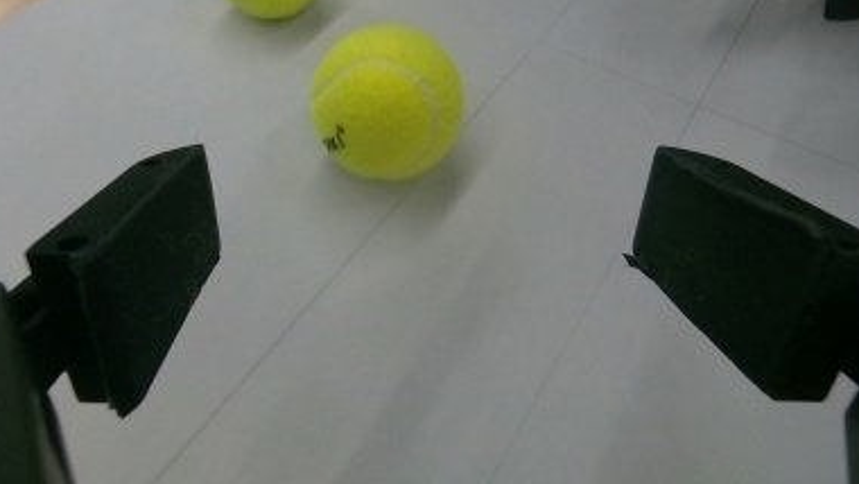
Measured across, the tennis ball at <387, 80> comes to 6.1 cm.
